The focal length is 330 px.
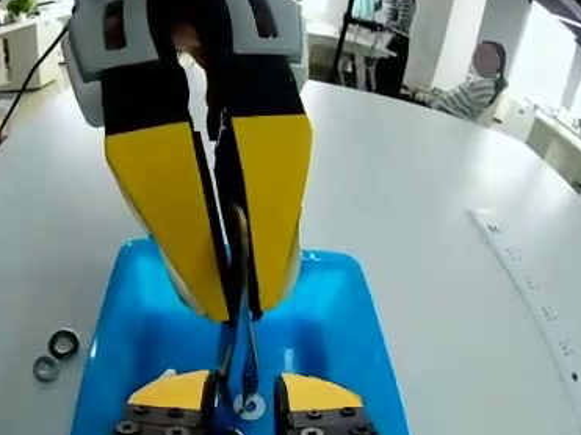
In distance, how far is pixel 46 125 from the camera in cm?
33.1

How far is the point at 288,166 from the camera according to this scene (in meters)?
0.080

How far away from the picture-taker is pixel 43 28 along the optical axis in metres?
2.135

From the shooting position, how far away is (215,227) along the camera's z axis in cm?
7.2

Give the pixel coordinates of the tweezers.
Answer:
[246, 351]

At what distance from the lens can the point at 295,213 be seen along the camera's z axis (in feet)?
0.257

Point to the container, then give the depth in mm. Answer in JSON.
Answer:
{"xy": [348, 315], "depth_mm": 164}

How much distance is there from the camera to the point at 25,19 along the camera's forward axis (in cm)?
210.7

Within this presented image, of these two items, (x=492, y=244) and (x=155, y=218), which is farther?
(x=492, y=244)

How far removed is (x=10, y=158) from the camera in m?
0.263

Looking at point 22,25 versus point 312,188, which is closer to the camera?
point 312,188

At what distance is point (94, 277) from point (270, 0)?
18.8cm

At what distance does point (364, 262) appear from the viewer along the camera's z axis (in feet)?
0.837

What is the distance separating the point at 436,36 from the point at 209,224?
4.655 m

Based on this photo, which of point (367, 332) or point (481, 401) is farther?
point (481, 401)

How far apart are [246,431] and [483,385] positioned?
0.163 meters

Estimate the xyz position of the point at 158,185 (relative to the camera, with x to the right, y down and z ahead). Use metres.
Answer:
(-0.029, -0.007, 0.068)

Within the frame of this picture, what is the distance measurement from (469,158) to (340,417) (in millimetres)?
571

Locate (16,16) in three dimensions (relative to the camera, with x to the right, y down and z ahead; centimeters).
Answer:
(-267.0, -212.0, 200.2)
